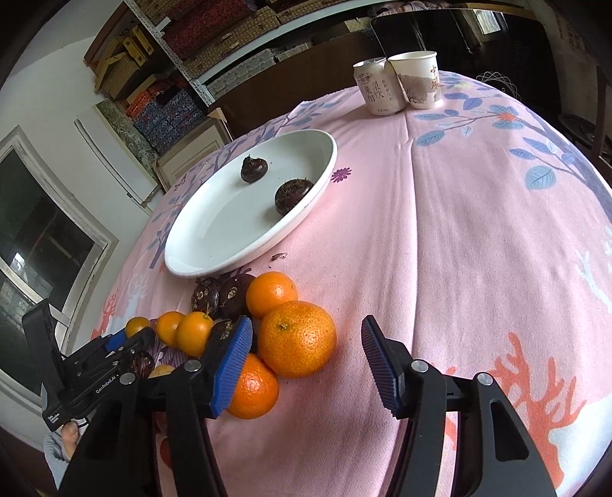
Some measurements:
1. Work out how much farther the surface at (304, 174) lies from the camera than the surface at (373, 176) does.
5.1 centimetres
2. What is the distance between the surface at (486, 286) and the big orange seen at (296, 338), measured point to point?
11.5 centimetres
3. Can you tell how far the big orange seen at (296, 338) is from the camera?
11.7 centimetres
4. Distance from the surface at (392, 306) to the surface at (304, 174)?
19.6 centimetres
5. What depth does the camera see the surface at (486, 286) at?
11.0 centimetres
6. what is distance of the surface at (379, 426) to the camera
9.7 centimetres
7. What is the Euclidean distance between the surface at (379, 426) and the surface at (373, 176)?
21.4 centimetres
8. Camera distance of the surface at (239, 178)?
35.2 centimetres
